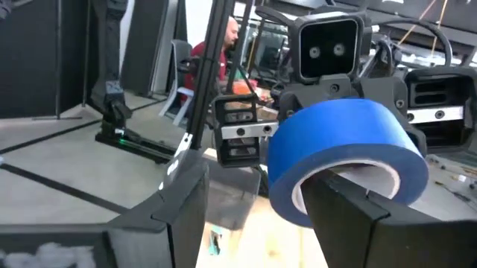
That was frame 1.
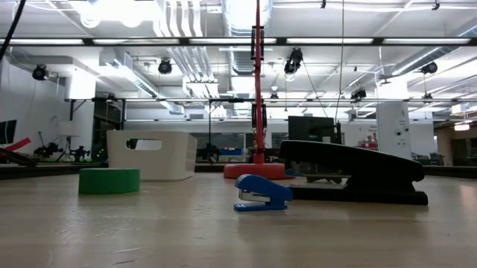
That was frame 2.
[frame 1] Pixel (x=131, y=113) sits 693 mm from the camera.
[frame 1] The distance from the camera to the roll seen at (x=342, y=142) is 84 mm.
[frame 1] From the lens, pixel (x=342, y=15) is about 175 mm away.
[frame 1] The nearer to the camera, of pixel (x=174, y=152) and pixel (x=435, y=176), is pixel (x=174, y=152).
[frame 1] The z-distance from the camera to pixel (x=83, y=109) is 3246 mm.
